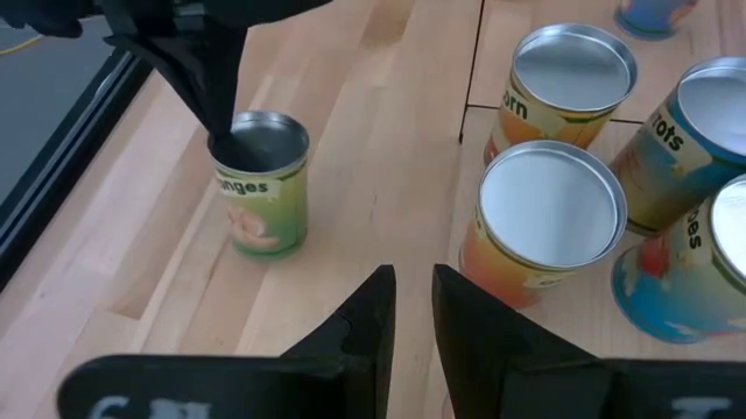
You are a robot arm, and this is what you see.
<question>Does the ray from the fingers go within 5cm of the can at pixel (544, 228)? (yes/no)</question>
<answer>No</answer>
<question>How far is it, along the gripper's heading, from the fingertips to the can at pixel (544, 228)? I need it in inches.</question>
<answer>3</answer>
